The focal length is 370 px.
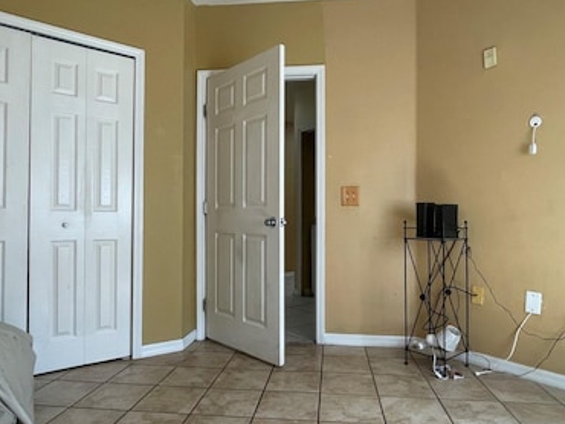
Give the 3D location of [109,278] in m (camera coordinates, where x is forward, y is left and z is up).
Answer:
(2.33, 1.08, -0.42)

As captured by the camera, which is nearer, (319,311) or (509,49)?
(509,49)

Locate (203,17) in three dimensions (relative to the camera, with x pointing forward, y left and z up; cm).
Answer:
(284, 59, 147)

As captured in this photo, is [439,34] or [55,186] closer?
[55,186]

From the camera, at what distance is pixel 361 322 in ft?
8.76

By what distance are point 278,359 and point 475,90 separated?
2.10 metres

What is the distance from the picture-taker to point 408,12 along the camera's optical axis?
105 inches

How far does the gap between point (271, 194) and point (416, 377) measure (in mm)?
1382

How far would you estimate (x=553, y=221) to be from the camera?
202 cm

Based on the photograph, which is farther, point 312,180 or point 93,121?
point 312,180

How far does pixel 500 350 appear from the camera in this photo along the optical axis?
7.24 feet

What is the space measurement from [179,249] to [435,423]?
183cm

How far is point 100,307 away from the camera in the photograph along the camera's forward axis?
230 cm

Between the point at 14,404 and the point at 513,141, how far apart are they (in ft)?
9.04

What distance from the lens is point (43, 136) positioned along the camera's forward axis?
2.11m

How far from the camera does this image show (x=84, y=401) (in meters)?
1.82

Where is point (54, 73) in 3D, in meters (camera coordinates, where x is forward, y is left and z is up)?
(2.15, 1.30, 0.79)

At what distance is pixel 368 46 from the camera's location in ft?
8.86

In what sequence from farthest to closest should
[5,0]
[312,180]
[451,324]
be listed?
[312,180] > [451,324] > [5,0]

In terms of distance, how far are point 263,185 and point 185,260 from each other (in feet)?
2.68

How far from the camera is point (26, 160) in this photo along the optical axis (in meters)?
2.06

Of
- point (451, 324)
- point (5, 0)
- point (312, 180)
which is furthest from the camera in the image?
point (312, 180)

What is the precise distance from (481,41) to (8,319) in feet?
10.5
